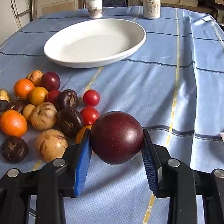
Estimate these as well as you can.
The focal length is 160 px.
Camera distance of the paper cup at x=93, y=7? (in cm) The camera is 54.6 centimeters from the paper cup at x=93, y=7.
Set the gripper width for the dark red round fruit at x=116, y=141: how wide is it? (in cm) Probably around 4.2 centimeters.
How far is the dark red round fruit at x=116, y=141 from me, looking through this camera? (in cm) The camera is 10.8 centimeters from the dark red round fruit at x=116, y=141.
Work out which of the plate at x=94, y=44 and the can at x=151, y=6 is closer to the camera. Closer: the plate
